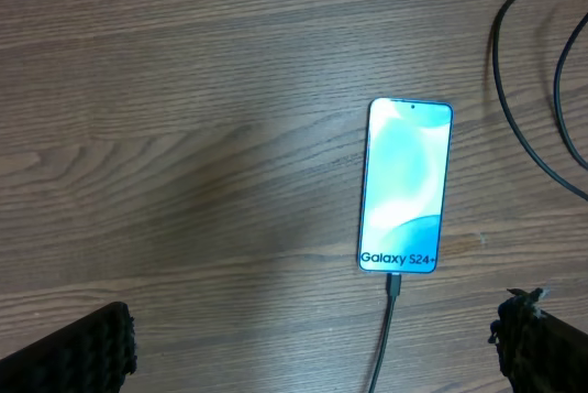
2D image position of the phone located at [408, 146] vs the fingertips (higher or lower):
higher
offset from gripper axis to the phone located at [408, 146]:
right by 93 millimeters and down by 30 millimeters
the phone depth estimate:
321 millimeters
